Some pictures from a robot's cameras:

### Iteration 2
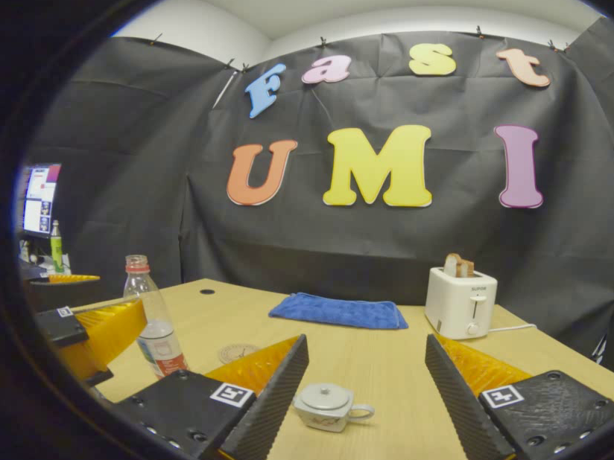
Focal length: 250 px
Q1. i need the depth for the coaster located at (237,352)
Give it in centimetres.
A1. ~40.0 cm

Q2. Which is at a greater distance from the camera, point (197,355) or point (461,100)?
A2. point (461,100)

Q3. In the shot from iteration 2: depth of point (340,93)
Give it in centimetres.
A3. ~80.9 cm

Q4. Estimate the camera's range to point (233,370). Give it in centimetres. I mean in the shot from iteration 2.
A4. ~9.6 cm


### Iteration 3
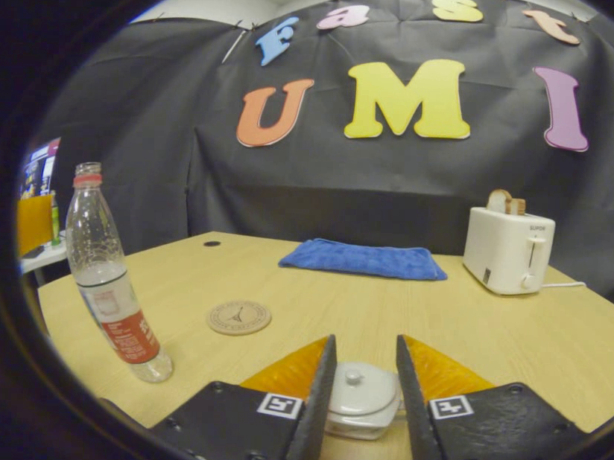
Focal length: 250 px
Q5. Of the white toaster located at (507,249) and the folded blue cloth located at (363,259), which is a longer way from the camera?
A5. the folded blue cloth

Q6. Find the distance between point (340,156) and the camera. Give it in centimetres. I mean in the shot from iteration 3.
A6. ~65.7 cm

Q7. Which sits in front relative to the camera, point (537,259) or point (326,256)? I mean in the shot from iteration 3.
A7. point (537,259)


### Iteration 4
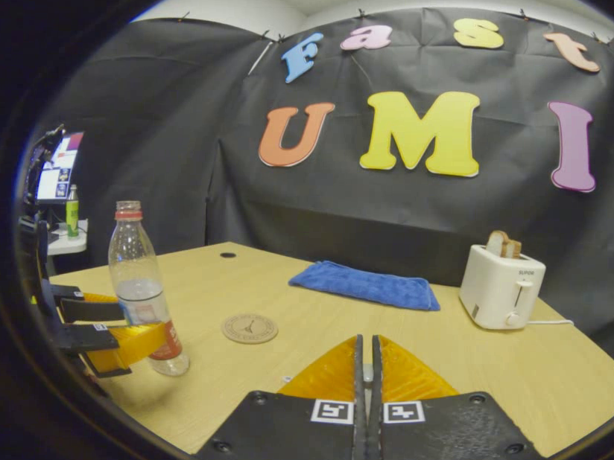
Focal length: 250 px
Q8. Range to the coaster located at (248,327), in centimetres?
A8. ~36.2 cm

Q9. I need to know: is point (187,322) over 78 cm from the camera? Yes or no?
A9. no

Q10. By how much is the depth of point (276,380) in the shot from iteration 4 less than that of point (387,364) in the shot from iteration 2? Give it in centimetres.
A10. 11.5 cm


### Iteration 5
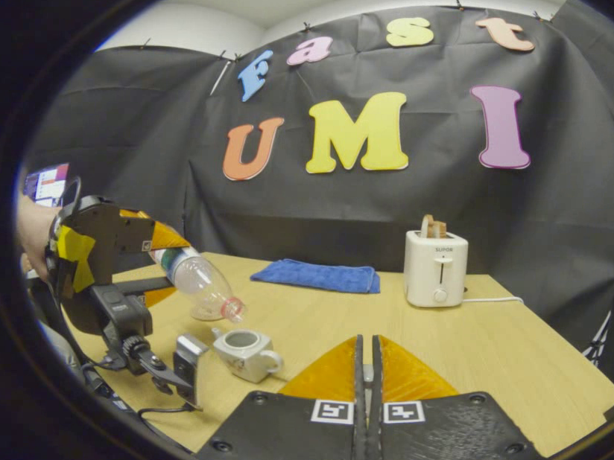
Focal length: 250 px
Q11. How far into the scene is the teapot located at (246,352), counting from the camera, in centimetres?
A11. ~22.1 cm


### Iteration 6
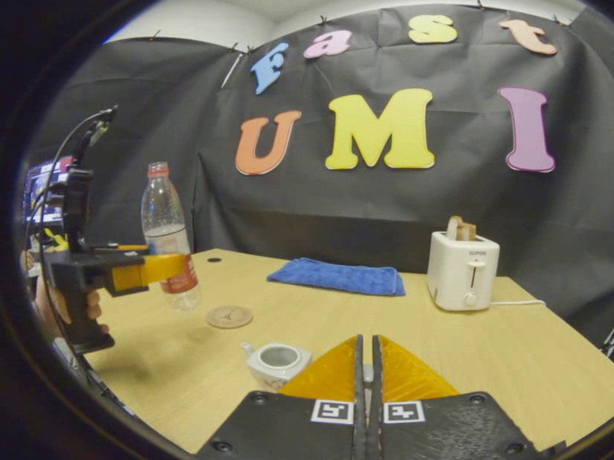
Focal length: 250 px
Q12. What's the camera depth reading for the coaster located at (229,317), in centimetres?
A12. ~41.7 cm

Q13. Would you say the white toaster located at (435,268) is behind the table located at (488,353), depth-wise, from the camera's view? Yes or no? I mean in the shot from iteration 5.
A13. yes

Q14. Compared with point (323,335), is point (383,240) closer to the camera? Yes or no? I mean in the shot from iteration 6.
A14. no

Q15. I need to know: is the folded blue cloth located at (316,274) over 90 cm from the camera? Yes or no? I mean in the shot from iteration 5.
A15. no

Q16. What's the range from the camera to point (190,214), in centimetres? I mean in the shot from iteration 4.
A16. ~105.0 cm

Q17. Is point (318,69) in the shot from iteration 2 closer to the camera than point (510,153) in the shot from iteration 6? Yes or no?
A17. no

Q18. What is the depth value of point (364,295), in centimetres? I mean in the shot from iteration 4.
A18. ~51.1 cm

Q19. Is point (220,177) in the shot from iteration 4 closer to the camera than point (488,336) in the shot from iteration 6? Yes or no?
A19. no

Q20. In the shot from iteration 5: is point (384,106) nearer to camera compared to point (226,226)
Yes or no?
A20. yes

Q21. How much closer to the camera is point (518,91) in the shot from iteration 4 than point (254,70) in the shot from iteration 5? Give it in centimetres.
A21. 66.8 cm

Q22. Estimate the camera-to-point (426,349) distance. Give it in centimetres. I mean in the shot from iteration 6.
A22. ~28.6 cm

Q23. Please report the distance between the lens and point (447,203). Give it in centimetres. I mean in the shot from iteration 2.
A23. ~59.2 cm

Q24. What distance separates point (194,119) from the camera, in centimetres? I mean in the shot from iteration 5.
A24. ~114.8 cm

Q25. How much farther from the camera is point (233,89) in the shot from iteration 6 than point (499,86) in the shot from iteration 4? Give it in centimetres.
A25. 69.2 cm

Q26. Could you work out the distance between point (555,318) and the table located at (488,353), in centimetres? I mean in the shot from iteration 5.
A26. ~49.8 cm

